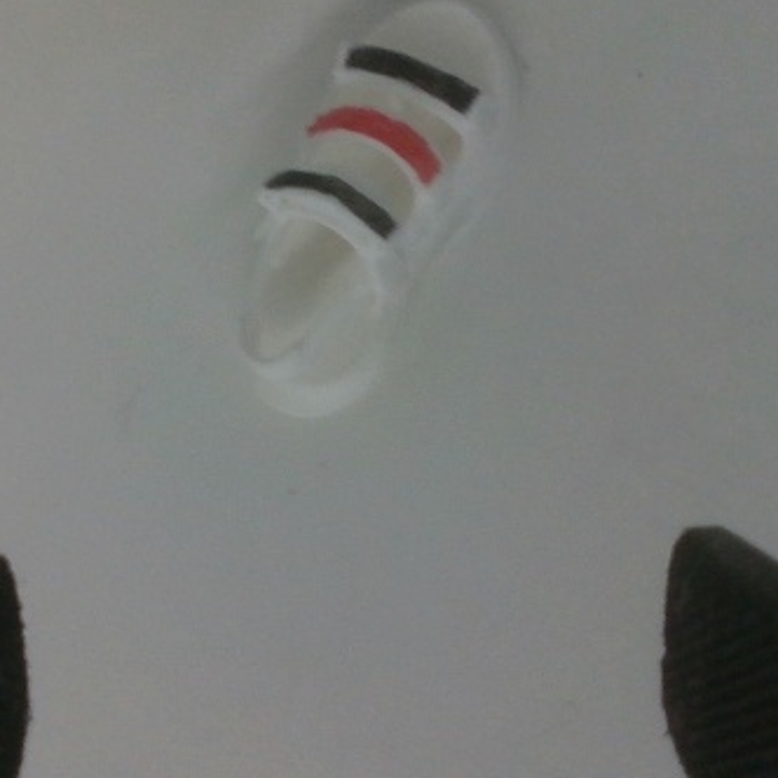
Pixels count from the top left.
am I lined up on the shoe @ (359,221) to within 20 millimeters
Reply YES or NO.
YES

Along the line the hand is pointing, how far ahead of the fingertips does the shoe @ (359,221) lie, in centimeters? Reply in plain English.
In the gripper's forward direction, the gap from the tips to the shoe @ (359,221) measures 17.4 centimeters.

